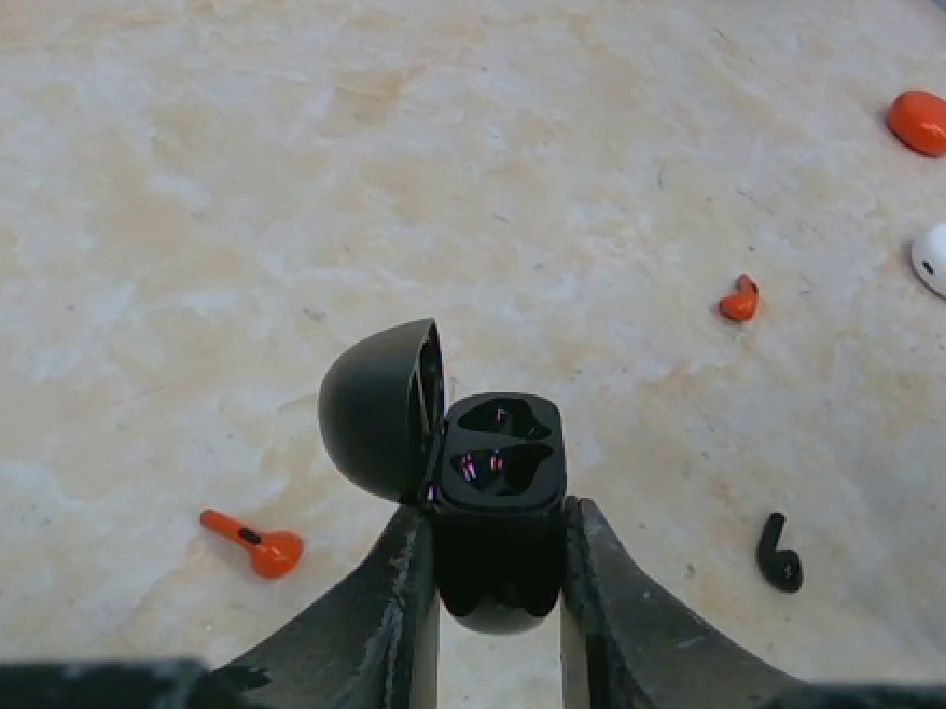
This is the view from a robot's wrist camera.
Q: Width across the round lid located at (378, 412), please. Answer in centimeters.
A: Approximately 2.0 centimeters.
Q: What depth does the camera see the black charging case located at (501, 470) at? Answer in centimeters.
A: 12.9 centimeters.
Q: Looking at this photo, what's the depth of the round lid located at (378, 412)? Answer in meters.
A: The depth is 0.123 meters.
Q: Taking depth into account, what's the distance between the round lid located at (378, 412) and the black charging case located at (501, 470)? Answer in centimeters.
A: Estimated: 2.1 centimeters.
